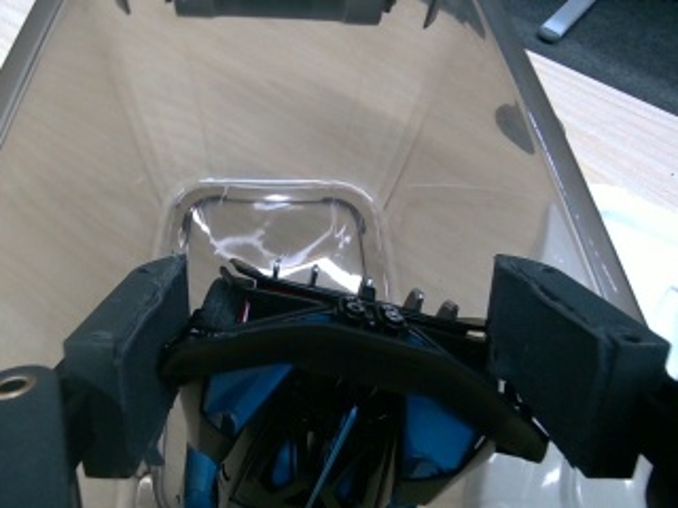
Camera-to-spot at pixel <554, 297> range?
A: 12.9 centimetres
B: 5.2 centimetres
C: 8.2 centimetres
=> C
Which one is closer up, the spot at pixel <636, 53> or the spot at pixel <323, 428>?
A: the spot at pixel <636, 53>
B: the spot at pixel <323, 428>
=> B
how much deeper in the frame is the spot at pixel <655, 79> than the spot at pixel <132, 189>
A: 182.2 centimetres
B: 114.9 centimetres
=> B
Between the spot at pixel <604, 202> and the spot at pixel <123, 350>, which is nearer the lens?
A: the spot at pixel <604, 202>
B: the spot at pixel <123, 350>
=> B
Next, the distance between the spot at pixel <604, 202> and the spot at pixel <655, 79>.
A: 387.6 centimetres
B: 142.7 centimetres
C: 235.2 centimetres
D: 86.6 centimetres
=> B
